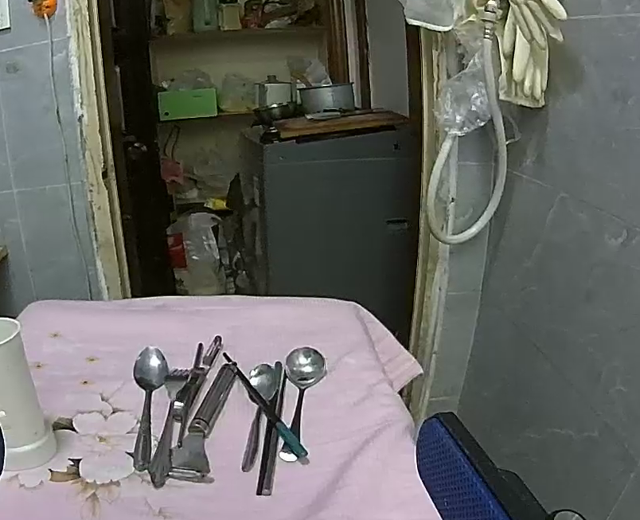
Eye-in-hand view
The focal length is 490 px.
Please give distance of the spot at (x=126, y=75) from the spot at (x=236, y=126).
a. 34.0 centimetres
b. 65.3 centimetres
b

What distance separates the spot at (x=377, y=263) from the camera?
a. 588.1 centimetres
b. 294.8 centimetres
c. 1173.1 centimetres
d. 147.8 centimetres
d

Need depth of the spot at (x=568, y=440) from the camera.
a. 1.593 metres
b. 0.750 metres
b

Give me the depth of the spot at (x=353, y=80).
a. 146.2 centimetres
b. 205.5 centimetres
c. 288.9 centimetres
b

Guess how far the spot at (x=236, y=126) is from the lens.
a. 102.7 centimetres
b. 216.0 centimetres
b

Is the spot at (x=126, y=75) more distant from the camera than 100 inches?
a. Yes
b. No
b

